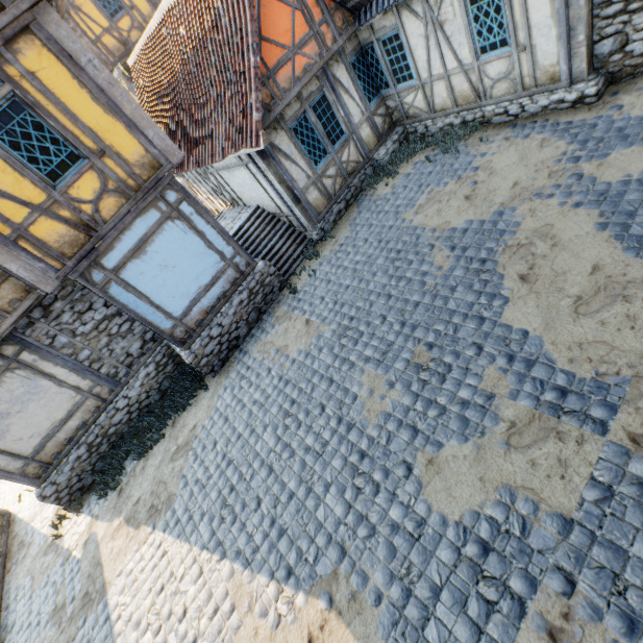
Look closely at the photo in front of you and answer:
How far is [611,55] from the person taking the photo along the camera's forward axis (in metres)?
6.83

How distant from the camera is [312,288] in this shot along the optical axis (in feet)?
29.1

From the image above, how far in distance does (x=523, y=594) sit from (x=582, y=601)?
0.51m

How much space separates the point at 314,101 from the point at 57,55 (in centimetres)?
550

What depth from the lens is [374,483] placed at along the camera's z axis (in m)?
5.07

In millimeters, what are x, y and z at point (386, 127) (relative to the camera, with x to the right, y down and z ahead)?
(2037, -6143, 10576)

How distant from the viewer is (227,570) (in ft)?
18.1

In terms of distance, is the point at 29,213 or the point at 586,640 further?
the point at 29,213

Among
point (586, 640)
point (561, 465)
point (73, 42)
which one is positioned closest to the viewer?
point (586, 640)

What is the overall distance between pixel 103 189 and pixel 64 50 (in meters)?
2.28

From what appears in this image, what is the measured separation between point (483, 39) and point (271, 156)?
17.8ft

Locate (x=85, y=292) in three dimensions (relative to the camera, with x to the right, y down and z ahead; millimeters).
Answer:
(-5817, -723, 8157)

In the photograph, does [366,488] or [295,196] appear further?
[295,196]

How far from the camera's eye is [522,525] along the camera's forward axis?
12.7 ft

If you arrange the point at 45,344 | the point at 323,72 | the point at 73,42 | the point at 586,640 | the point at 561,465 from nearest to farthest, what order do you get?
the point at 586,640
the point at 561,465
the point at 73,42
the point at 45,344
the point at 323,72

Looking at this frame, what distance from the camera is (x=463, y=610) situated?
147 inches

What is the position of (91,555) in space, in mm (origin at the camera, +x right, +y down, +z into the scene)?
(-5240, 5326, 7527)

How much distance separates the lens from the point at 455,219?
7.42 meters

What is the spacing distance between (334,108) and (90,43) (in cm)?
1354

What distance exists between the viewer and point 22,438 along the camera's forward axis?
318 inches

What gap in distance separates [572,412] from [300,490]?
4.17m

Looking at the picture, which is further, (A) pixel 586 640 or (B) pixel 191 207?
(B) pixel 191 207

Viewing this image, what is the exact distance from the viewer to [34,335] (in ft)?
25.3
